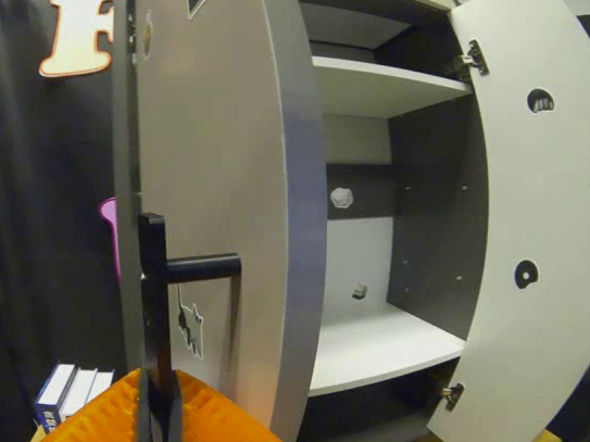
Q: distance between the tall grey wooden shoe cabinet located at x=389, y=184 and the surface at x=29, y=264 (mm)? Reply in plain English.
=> 850 mm
